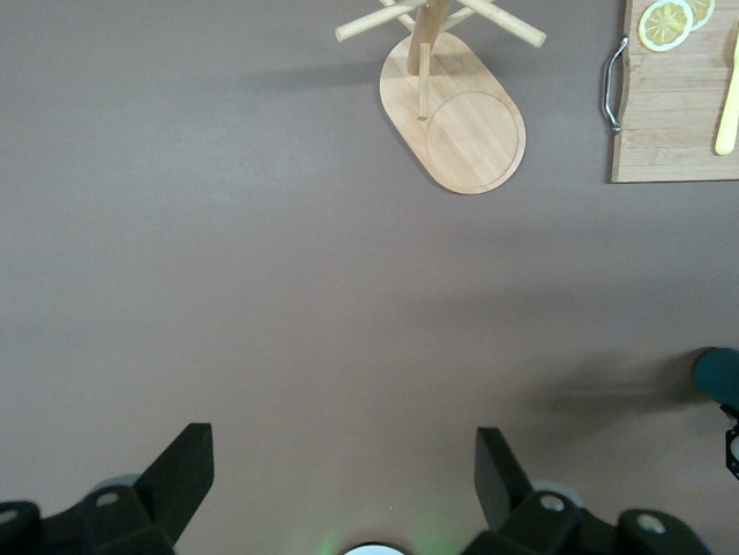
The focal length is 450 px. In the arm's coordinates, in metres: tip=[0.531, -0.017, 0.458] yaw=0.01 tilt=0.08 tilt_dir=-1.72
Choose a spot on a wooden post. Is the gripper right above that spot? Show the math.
Wooden post: at (430, 20)
Where the gripper would land: (370, 271)
Gap right in the picture: about 0.061 m
Gap up in the picture: about 0.243 m
Picture right, in the arm's axes = (cos(yaw), sin(yaw)) = (cos(0.01), sin(0.01)) = (1.000, 0.010)
Picture up, in the arm's axes = (-sin(yaw), cos(yaw)) = (-0.010, 1.000)
Move = gap right * picture right + gap up * picture up = 0.061 * (1.000, 0.010) + 0.243 * (-0.010, 1.000) = (0.059, 0.244) m
New position = tip + move = (0.531, -0.017) + (0.059, 0.244) = (0.590, 0.227) m
Distance to move = sqrt(0.059^2 + 0.244^2) = 0.251 m
Lined up (within 0.02 m)? 0.251 >= 0.02, so no
